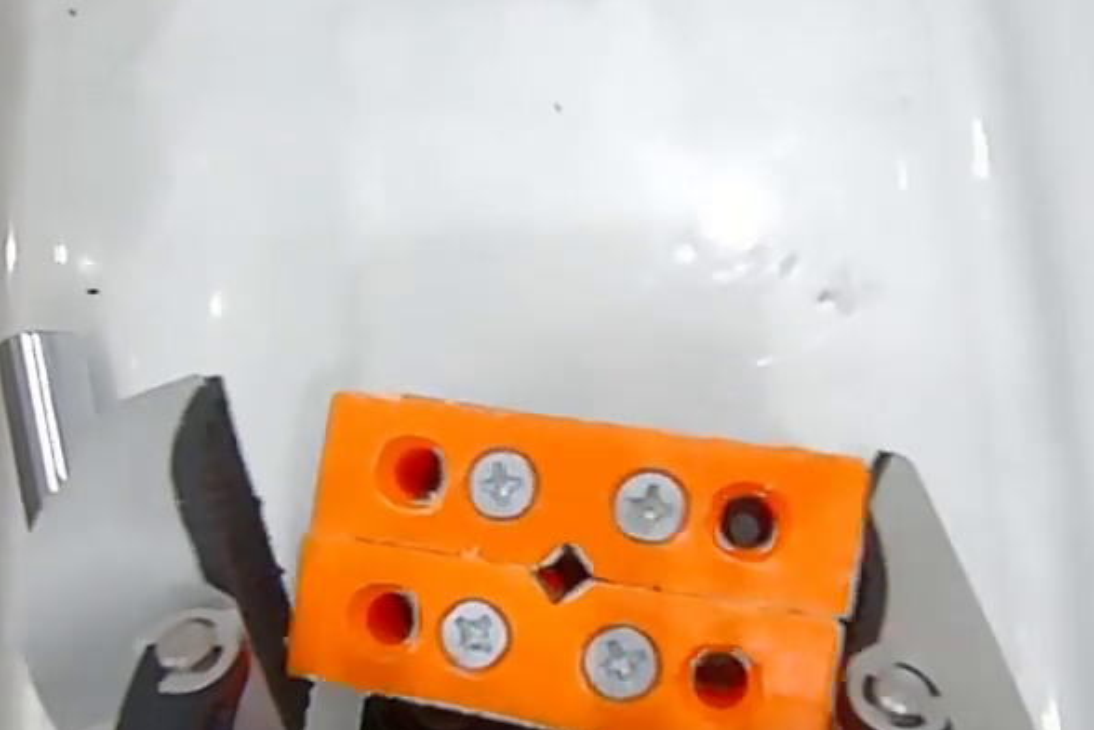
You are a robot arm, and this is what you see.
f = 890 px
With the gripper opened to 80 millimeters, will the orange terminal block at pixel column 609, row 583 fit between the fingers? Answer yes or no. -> yes
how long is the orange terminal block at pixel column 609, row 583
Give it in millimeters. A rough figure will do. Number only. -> 56
